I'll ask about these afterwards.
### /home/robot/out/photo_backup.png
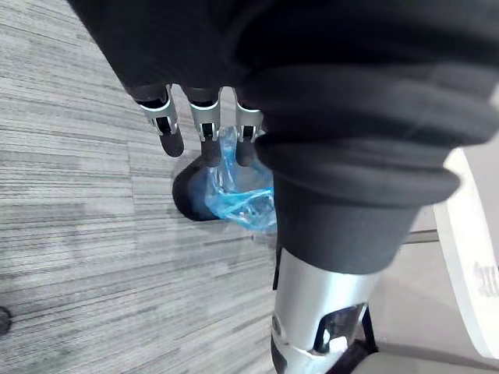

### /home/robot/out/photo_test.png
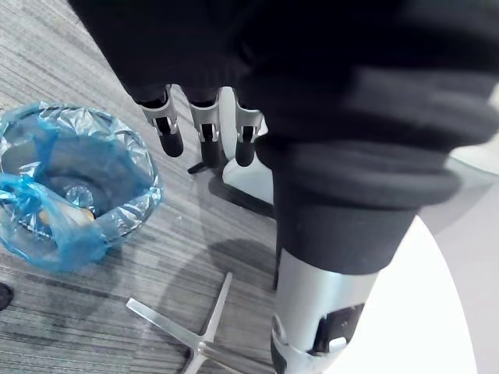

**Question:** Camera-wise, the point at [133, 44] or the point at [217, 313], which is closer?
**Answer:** The point at [133, 44]

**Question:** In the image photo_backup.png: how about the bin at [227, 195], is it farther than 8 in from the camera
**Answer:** Yes

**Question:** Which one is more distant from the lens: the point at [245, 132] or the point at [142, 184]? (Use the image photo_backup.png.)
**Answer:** The point at [142, 184]

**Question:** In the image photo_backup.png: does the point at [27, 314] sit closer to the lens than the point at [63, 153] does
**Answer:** Yes

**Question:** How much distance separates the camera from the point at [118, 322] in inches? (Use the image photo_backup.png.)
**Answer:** Approximately 20.8 in

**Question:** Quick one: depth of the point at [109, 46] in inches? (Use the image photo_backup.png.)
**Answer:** Approximately 2.7 in

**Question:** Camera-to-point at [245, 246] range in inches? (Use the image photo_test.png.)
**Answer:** Approximately 34.5 in

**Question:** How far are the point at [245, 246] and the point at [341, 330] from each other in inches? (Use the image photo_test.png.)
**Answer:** Approximately 32.6 in

